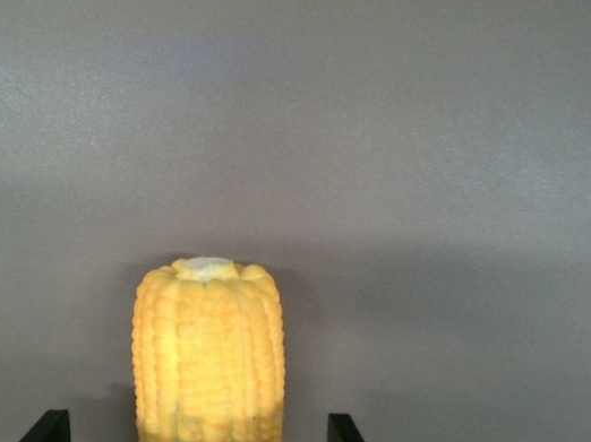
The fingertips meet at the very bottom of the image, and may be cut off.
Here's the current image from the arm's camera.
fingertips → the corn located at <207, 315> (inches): 2.3
